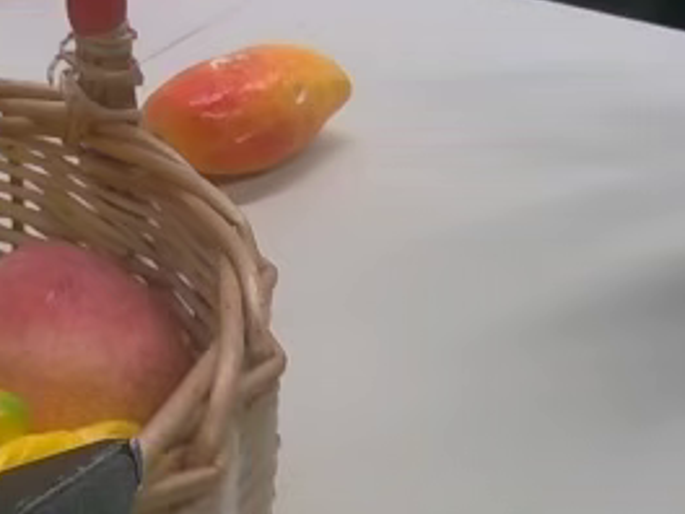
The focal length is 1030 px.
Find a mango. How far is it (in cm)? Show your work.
Pixel: (240, 112)
Opposite edges: (231, 56), (268, 167)
Size in pixels = √((268 − 231)² + (167 − 56)²) = 117 px
True size ≈ 5.1 cm
Depth = focal length × true size / size in pixels = 1030 × 5.1 / 117 = 44.9 cm
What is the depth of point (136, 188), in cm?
26.2
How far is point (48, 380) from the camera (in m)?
0.242
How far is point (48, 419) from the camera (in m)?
0.241
